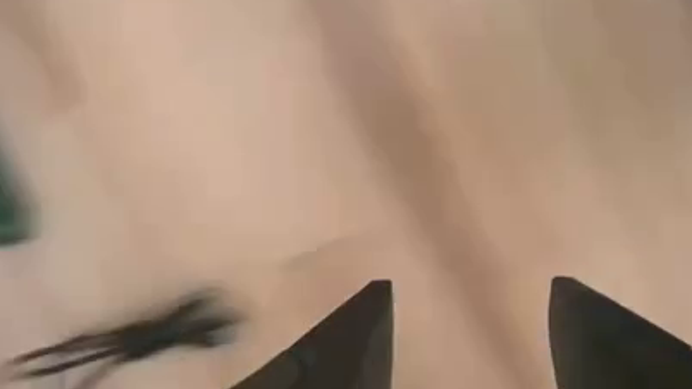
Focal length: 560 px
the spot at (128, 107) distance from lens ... 11 inches
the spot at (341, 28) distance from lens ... 9 inches
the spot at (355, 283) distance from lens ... 10 inches
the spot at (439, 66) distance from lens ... 9 inches
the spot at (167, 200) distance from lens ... 11 inches
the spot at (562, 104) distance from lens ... 9 inches
